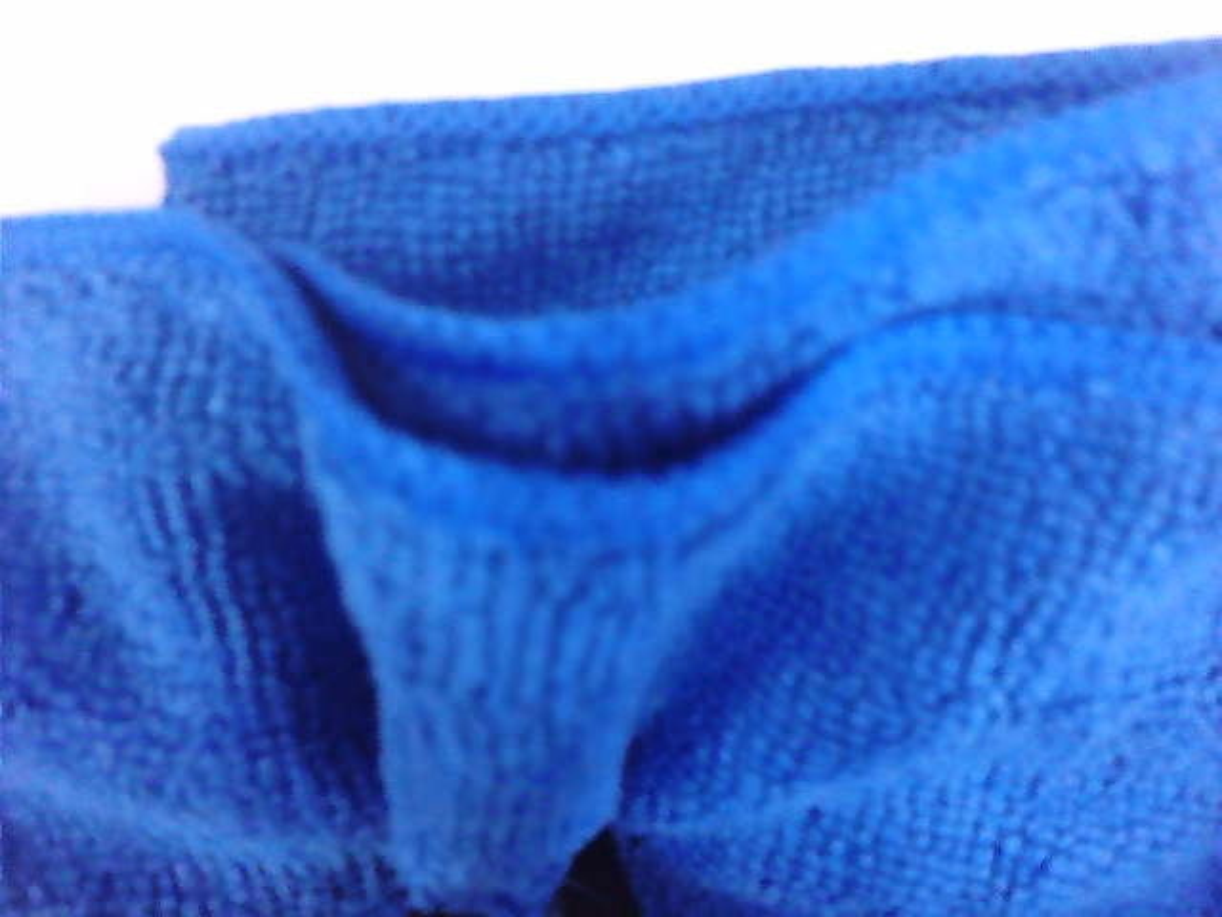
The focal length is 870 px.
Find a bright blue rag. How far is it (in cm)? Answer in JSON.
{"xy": [697, 469], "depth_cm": 6.4}
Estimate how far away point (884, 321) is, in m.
0.067
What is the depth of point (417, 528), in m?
0.060
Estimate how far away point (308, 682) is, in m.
0.069
